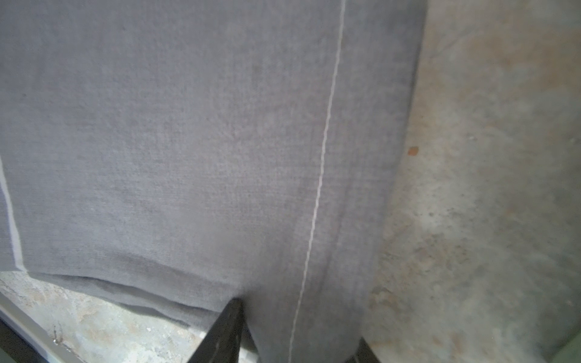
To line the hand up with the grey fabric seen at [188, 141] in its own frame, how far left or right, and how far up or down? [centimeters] Left 3.9 centimeters / up 6.7 centimeters.
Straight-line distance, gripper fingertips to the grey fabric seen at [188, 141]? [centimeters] 7.9 centimeters.
